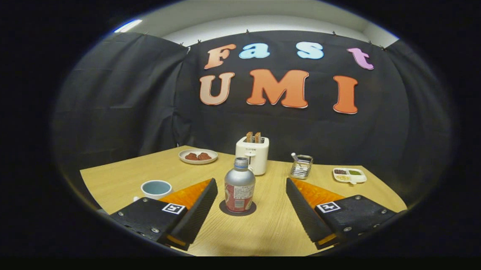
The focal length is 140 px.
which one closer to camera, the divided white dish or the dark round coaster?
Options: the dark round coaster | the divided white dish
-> the dark round coaster
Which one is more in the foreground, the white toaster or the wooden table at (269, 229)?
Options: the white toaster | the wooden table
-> the wooden table
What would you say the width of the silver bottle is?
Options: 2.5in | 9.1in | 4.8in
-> 2.5in
